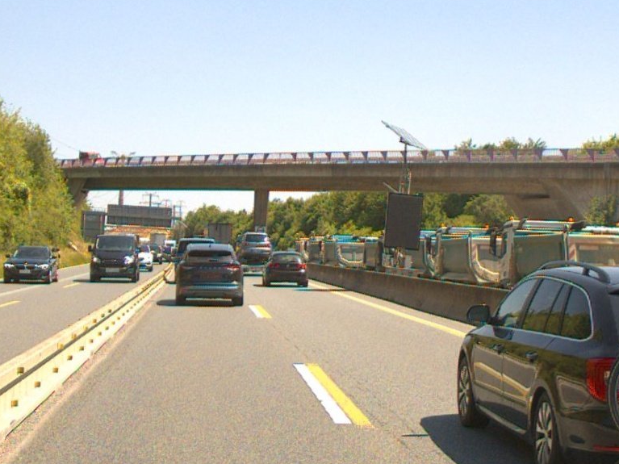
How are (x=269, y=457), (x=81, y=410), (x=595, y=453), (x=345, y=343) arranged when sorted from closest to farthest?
(x=595, y=453) < (x=269, y=457) < (x=81, y=410) < (x=345, y=343)

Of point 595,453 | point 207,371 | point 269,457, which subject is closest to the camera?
point 595,453

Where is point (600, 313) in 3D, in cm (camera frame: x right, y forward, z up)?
(161, 733, -43)

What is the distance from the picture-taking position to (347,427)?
11.4m

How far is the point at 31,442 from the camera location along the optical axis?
9977 mm

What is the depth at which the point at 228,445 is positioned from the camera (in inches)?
396

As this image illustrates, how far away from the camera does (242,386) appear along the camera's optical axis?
47.2 ft

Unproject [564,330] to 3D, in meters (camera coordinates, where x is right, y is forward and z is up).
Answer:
(1.75, 9.06, -0.65)

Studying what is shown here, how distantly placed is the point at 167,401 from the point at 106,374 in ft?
9.11

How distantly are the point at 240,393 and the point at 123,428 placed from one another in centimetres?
303

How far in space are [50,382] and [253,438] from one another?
127 inches

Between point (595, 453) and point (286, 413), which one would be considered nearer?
point (595, 453)

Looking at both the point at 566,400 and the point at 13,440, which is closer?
the point at 566,400

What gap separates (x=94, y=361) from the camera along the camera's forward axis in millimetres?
16990

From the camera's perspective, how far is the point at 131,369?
16.1m

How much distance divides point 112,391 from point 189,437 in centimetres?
334

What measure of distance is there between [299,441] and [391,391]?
403 cm

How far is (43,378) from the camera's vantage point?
12.8 m

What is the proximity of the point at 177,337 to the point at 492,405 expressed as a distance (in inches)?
460

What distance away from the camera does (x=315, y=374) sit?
1610 cm

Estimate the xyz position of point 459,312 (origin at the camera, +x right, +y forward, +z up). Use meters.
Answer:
(3.55, 31.09, -1.83)

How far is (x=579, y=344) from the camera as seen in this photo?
8.71 meters

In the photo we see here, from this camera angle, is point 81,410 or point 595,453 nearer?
point 595,453
